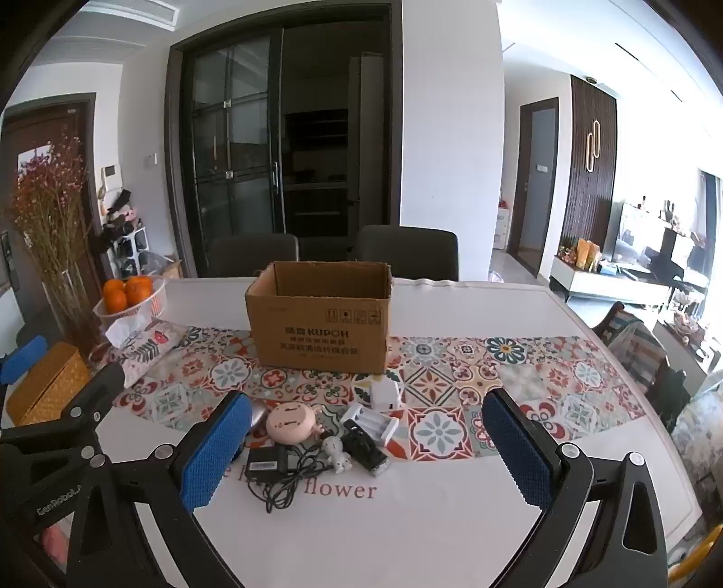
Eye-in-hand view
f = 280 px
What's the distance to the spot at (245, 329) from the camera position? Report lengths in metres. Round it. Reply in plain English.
In this image, the depth of the spot at (245, 329) is roughly 0.60 metres.

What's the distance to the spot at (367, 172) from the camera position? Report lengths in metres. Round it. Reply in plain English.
In this image, the depth of the spot at (367, 172) is roughly 1.60 metres.

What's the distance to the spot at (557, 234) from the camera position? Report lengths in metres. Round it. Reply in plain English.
In this image, the depth of the spot at (557, 234) is roughly 2.25 metres.

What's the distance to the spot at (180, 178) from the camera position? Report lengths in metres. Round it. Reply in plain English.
In this image, the depth of the spot at (180, 178) is roughly 1.46 metres.

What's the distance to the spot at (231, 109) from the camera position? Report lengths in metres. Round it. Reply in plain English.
In this image, the depth of the spot at (231, 109) is roughly 1.28 metres.

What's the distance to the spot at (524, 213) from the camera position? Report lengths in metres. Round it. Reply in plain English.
In this image, the depth of the spot at (524, 213) is roughly 3.23 metres.

